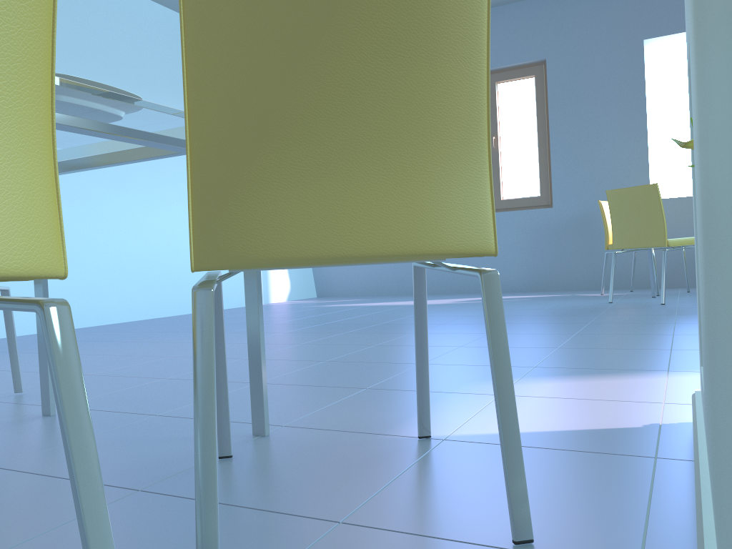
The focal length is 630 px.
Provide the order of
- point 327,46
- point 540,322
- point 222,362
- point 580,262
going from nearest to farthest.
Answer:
point 327,46 → point 222,362 → point 540,322 → point 580,262

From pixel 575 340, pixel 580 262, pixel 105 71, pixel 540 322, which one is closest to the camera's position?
pixel 575 340

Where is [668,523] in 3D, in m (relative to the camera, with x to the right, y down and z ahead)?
(0.36, 0.30, 0.76)

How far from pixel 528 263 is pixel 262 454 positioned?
184 inches

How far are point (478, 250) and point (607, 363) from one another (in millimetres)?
1268

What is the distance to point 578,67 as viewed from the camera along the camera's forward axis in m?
5.25

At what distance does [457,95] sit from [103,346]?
2678 mm

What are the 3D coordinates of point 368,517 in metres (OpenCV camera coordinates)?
(0.00, 0.32, 0.82)

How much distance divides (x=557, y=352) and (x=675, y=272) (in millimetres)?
3401

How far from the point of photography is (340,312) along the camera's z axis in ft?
14.3

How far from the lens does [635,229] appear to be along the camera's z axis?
12.5ft

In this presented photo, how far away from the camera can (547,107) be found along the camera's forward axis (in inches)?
214

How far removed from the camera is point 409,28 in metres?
0.70

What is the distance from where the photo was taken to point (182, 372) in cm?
208

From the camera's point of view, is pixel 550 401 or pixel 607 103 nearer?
pixel 550 401

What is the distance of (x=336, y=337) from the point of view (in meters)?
2.84

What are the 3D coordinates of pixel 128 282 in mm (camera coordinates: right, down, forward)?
(-1673, 53, 4462)

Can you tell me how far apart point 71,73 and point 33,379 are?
2857 millimetres

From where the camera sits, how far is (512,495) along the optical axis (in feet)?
2.38

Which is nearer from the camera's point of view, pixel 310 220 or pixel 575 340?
pixel 310 220

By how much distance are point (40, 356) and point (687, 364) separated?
1.70 m

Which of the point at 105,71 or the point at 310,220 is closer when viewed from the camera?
the point at 310,220

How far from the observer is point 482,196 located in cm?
76
